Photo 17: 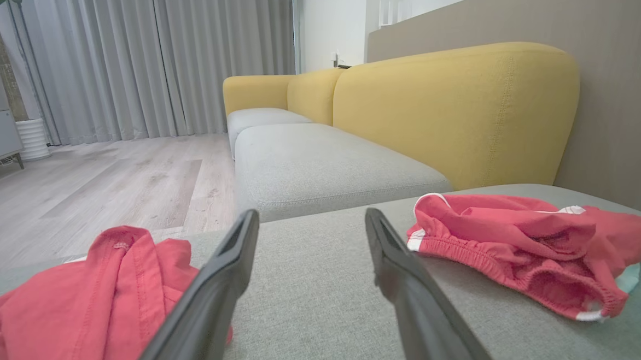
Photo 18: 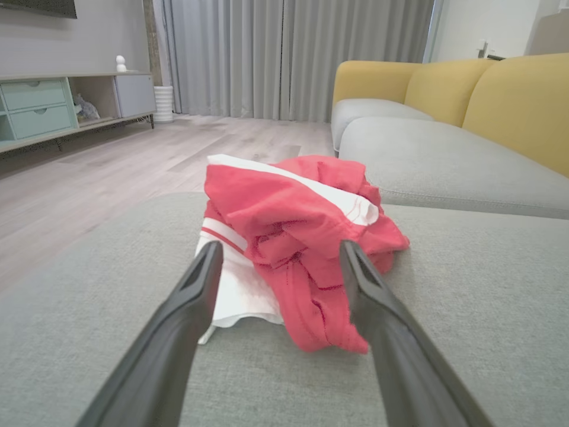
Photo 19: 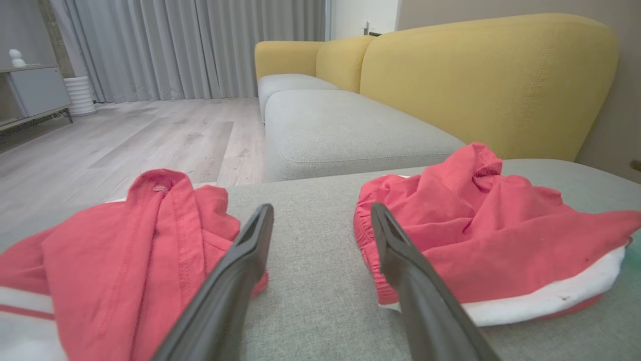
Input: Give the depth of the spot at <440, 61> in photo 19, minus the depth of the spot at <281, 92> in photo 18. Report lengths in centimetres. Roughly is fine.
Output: -264 cm.
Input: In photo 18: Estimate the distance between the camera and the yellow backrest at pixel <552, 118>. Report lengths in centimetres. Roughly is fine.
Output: 90 cm.
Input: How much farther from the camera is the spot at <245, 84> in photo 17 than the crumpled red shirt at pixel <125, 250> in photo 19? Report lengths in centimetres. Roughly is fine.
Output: 248 cm.
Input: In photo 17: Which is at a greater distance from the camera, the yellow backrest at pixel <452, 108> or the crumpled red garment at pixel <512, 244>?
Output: The yellow backrest.
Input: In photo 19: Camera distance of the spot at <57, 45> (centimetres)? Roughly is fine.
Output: 207 cm.
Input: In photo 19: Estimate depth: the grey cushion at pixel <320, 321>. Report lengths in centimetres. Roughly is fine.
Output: 18 cm.
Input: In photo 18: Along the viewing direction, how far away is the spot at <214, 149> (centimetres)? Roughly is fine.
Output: 215 cm.
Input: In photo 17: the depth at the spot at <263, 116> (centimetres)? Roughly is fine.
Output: 196 cm.
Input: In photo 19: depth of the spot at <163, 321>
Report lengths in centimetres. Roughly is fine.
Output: 13 cm.
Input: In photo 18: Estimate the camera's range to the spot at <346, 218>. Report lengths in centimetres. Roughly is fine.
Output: 19 cm.
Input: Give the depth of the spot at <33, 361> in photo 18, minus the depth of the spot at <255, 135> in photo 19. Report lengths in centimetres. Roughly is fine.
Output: -161 cm.
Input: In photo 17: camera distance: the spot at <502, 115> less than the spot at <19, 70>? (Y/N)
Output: Y.
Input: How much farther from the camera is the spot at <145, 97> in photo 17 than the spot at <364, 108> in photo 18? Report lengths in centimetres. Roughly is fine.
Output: 113 cm.
